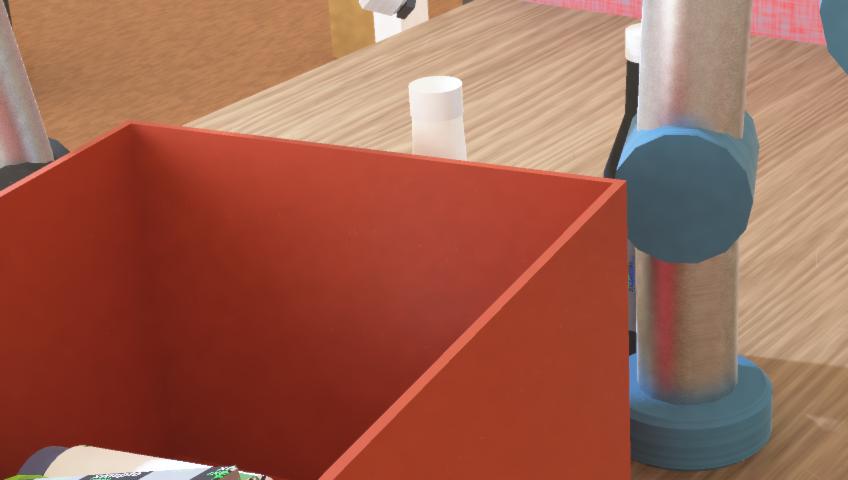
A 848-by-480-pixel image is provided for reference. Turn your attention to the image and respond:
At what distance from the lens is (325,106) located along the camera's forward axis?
163.6cm

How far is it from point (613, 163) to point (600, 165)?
0.40 metres

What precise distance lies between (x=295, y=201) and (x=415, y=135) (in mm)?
82

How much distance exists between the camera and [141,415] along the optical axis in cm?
100.2

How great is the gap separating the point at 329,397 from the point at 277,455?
0.203 ft

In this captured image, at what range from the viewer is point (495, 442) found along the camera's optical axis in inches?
28.48

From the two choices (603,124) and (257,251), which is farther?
(603,124)

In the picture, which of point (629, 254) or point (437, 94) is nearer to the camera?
point (437, 94)

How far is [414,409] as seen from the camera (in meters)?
0.65

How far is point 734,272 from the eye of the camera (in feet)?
3.21

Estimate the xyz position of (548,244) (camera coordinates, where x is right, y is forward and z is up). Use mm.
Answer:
(63, 860, -2)

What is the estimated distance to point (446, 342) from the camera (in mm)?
914

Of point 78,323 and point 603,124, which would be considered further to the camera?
point 603,124

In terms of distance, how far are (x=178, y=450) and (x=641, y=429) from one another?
0.931 ft

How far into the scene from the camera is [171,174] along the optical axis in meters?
0.95

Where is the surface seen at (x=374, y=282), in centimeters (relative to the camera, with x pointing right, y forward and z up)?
(-2.7, 92.0, -2.3)

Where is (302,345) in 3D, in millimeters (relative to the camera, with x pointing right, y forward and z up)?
(-69, 961, -60)

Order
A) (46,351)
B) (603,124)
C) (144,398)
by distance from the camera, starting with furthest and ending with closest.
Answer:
1. (603,124)
2. (144,398)
3. (46,351)

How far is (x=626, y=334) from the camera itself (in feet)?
2.83

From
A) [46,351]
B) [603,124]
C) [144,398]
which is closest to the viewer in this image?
[46,351]

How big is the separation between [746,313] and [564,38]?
0.67 meters

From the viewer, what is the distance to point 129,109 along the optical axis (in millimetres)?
3603

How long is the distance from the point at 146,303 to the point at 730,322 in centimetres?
34.2
